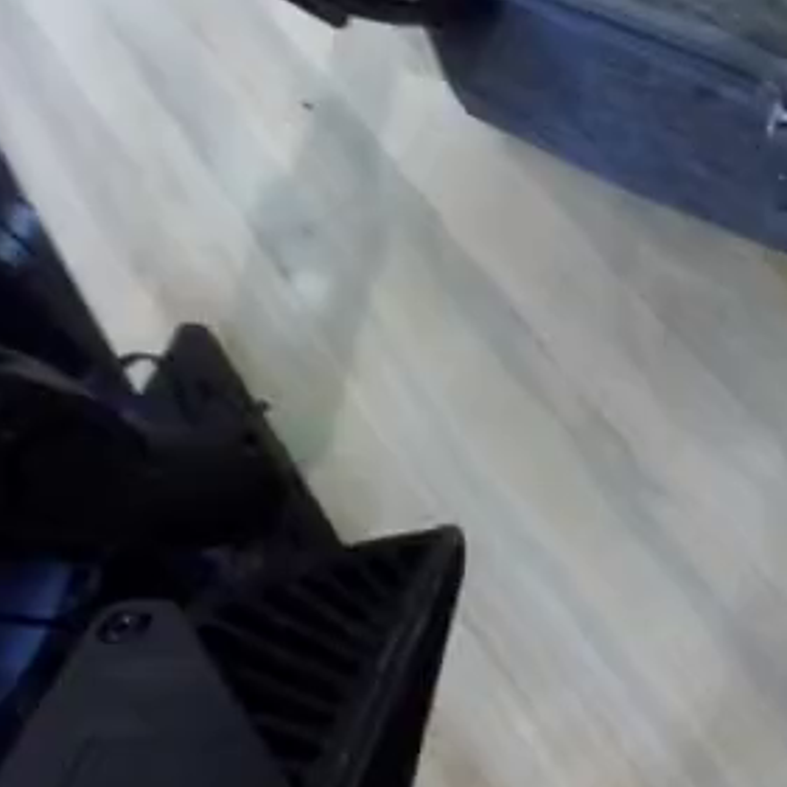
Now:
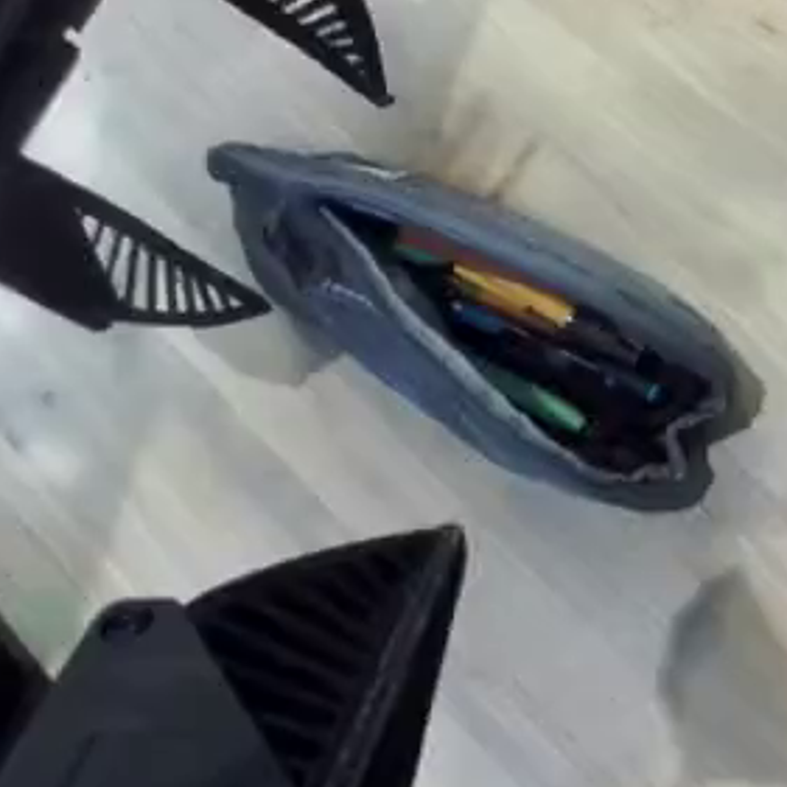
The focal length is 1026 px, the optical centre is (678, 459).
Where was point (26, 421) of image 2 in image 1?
[292, 253]
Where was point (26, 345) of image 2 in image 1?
[291, 184]
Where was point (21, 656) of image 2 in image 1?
[283, 468]
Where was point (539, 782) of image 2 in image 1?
[717, 606]
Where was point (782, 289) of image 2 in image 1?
out of view
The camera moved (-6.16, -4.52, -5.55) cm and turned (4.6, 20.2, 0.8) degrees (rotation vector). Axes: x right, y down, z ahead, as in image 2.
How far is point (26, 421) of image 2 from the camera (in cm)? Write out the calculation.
Same point in image 1: (292, 253)
Lens distortion: small
Corrected for the turn = (292, 253) rotated by (-4.6, -20.2, -0.8) degrees = (-201, 310)
Shift in x = -201 - 26 = -227 px
Pixels from centre = -201 - 678 = -879 px
Depth = (focal length * move right - pixels from centre * move ahead) / shift = (1026 * (-6.16) - (-879) * (-5.55)) / (-227) = (-6320.16 - 4878.45) / (-227) = -11198.61 / (-227) = 49.3 cm
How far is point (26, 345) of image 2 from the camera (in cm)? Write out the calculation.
Same point in image 1: (291, 184)
Lens distortion: small
Corrected for the turn = (291, 184) rotated by (-4.6, -20.2, -0.8) degrees = (-199, 227)
Shift in x = -199 - 26 = -225 px
Pixels from centre = -199 - 678 = -877 px
Depth = (focal length * move right - pixels from centre * move ahead) / shift = (1026 * (-6.16) - (-877) * (-5.55)) / (-225) = (-6320.16 - 4867.35) / (-225) = -11187.51 / (-225) = 49.7 cm
